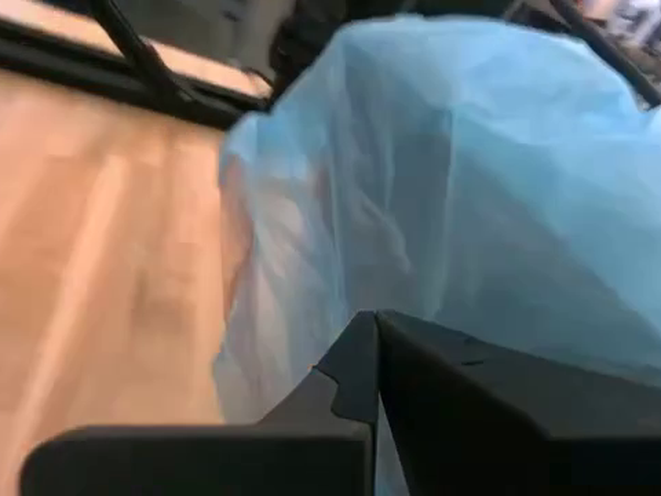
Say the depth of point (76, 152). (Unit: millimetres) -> 383 millimetres
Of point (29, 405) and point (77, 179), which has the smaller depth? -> point (29, 405)
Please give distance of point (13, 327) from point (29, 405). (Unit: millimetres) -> 52 millimetres
